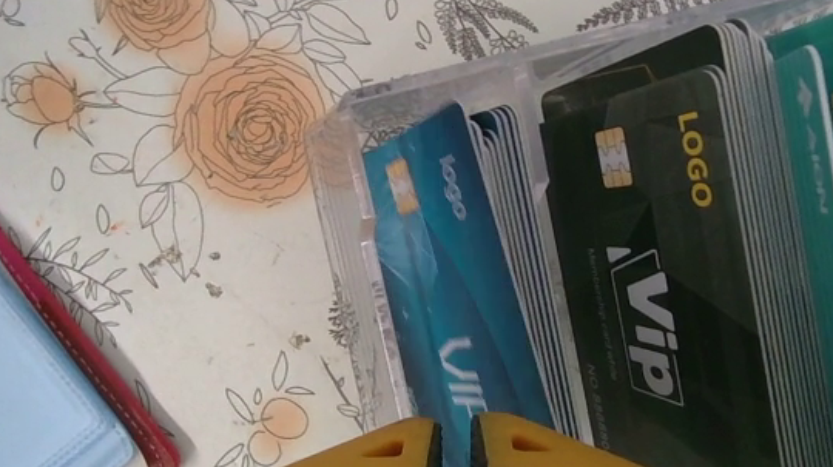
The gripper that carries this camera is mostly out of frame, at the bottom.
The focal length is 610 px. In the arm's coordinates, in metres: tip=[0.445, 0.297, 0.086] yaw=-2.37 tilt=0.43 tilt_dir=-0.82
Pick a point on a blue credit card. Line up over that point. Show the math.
Blue credit card: at (468, 353)
Where the gripper would land: (456, 407)
Error right in the image: about 0.001 m
Error up in the image: about 0.010 m
Image right, in the arm's axes = (cos(yaw), sin(yaw)) = (cos(-2.37), sin(-2.37)) = (-0.717, -0.697)
Image up, in the arm's axes = (-sin(yaw), cos(yaw)) = (0.697, -0.717)
Move = error right * image right + error up * image up = 0.001 * (-0.717, -0.697) + 0.010 * (0.697, -0.717) = (0.006, -0.008) m
Goal = tip + move = (0.445, 0.297) + (0.006, -0.008) = (0.451, 0.289) m
Length of the move = sqrt(0.006^2 + (-0.008)^2) = 0.010 m
Lined up to begin with (within 0.02 m)? 0.010 < 0.02, so yes
